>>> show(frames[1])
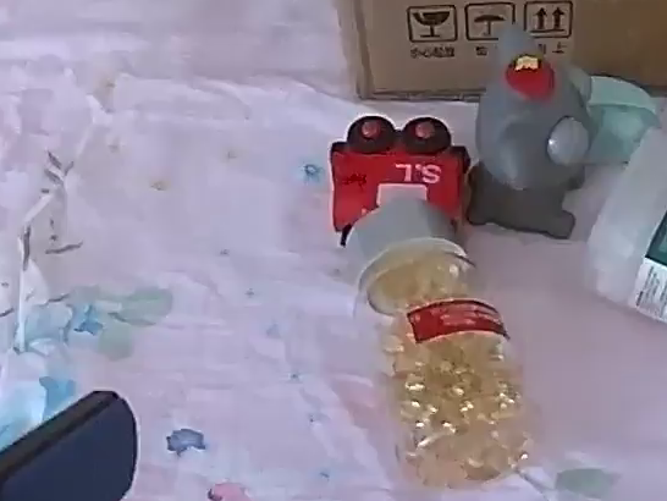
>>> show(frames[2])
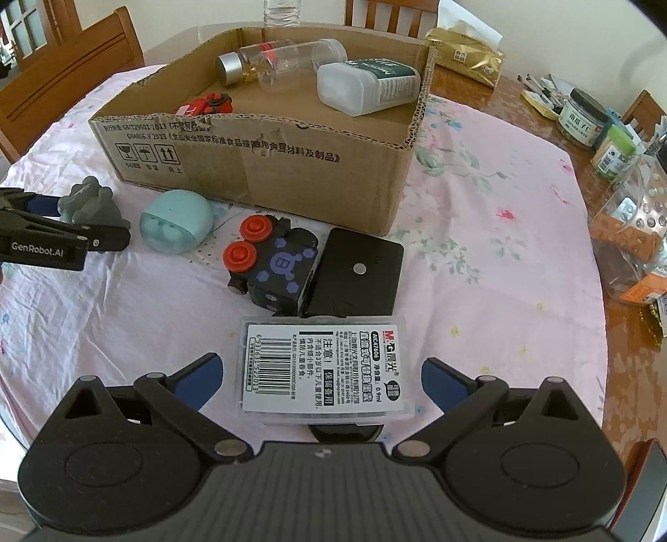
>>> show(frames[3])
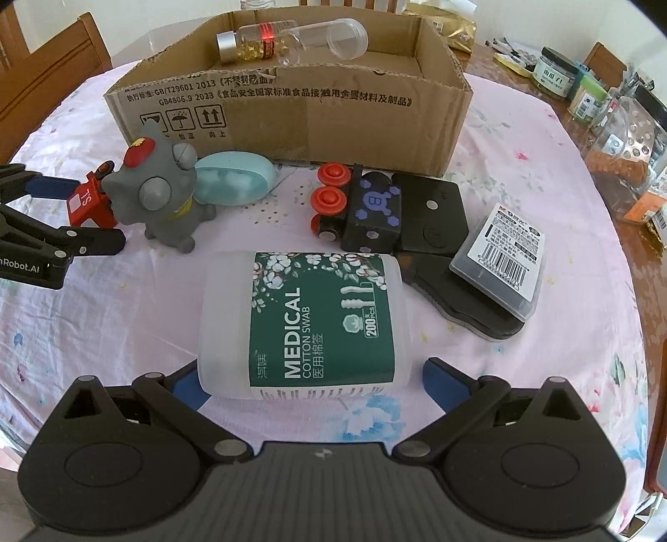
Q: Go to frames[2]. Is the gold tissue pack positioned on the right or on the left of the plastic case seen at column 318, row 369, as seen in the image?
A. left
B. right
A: B. right
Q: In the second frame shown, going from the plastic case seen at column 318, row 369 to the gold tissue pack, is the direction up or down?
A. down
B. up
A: B. up
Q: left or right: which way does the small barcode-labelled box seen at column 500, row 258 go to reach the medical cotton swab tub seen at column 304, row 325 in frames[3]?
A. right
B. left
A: B. left
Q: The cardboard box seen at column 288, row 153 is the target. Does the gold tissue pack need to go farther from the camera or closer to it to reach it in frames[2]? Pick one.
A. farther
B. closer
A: B. closer
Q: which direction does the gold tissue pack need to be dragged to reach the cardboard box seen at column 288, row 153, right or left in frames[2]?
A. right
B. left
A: B. left
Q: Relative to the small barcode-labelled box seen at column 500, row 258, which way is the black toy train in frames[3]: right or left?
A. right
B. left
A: B. left
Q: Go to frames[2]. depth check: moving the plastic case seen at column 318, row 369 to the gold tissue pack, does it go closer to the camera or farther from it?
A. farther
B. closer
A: A. farther
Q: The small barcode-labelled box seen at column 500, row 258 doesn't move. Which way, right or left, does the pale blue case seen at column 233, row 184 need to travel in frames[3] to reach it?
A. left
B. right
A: B. right
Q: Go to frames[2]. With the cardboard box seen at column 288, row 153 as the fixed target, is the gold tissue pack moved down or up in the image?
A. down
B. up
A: A. down
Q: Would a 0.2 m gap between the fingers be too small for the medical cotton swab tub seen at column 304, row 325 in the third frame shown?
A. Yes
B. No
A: B. No
